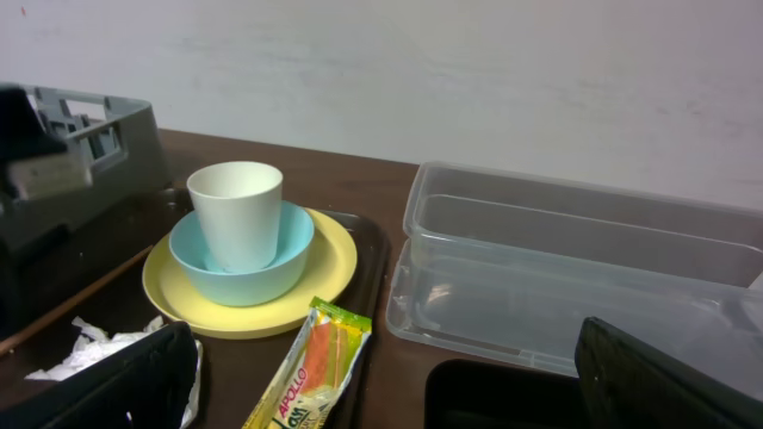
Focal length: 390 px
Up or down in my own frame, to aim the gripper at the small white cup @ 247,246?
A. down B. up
A
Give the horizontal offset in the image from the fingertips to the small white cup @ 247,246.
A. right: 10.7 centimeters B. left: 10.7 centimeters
B
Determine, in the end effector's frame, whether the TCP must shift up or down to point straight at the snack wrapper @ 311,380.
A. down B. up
A
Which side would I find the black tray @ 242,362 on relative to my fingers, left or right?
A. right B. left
B
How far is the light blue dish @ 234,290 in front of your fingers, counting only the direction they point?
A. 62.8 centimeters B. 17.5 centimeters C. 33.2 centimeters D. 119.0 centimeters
B
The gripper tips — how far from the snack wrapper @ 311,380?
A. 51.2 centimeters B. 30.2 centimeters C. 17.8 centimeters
C
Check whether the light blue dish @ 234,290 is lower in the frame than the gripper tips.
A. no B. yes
A
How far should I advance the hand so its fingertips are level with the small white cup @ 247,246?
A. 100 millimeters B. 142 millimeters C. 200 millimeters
C
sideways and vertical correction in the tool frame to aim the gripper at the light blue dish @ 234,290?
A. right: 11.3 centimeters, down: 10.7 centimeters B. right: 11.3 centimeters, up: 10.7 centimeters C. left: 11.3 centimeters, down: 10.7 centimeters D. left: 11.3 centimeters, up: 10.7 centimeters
C
